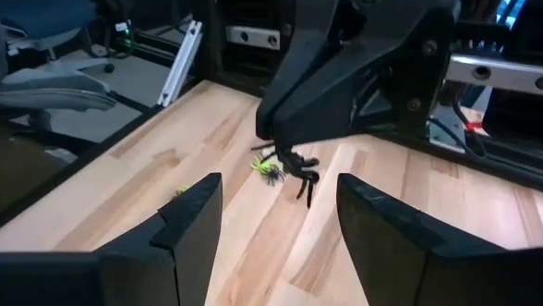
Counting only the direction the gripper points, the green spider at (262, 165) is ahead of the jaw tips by 27cm.
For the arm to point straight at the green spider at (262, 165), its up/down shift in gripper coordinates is 12cm down.
